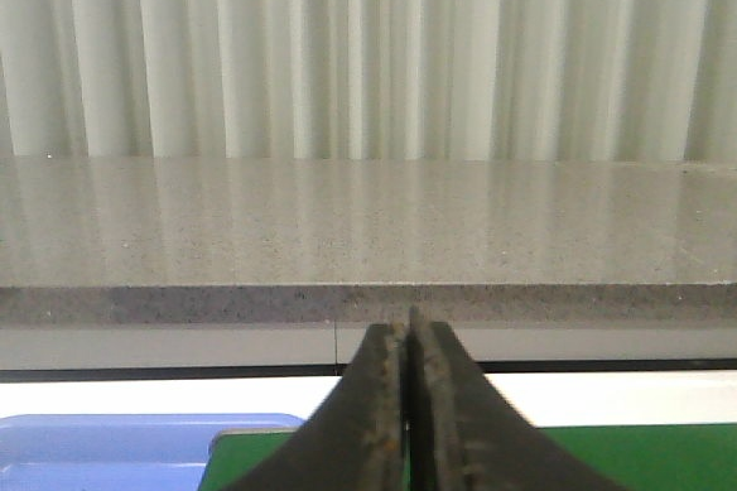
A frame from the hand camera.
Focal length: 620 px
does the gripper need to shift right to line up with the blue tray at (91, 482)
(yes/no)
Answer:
No
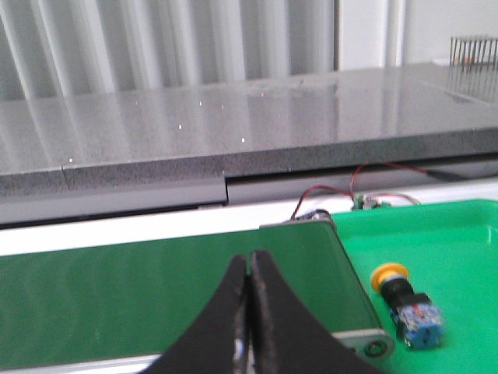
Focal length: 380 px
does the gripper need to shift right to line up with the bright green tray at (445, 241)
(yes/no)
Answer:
Yes
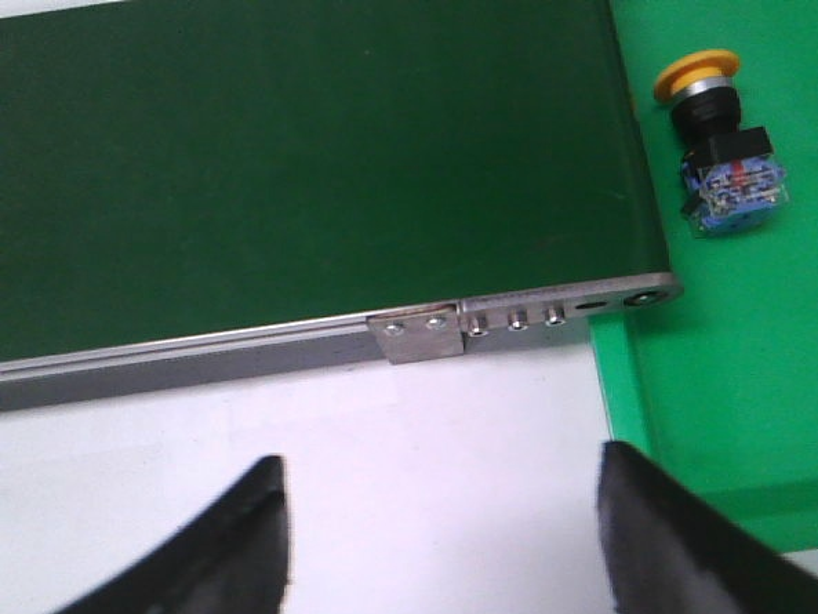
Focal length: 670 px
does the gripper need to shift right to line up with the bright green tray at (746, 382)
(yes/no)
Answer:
Yes
